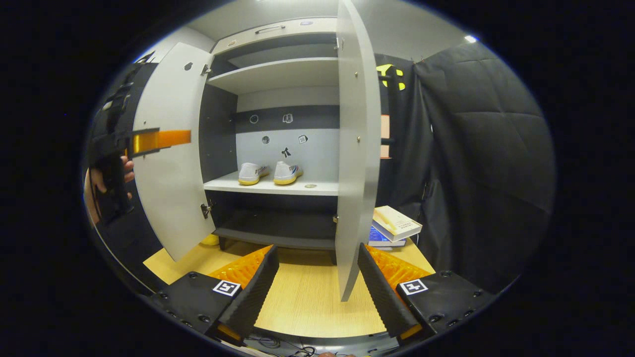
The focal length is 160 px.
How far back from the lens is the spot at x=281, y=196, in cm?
65.2 centimeters
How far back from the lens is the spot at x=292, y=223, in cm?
54.3 centimeters
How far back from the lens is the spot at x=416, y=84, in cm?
78.2 centimeters
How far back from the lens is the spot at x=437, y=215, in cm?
76.7 centimeters
